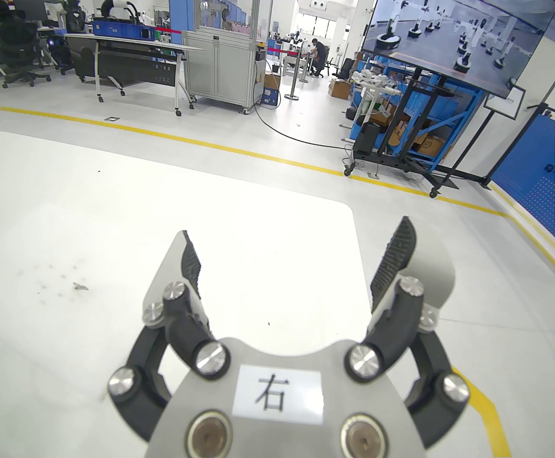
What's the z-distance of the key at (81, 286) from the camera, in millimetres? 271 mm
What depth does the camera see the point at (286, 259) at, in millimetres? 365 mm
What's the depth of the point at (478, 326) in this frame, in millimetres? 1137 mm
Looking at this photo, would you say the point at (100, 48) is nearer to the camera than the point at (54, 286)? (Y/N) N
What depth would a depth sensor at the camera report for the point at (365, 303), in millimetres? 335 mm
Looking at this photo, what's the depth of the point at (437, 61), in millimetres? 1655 mm
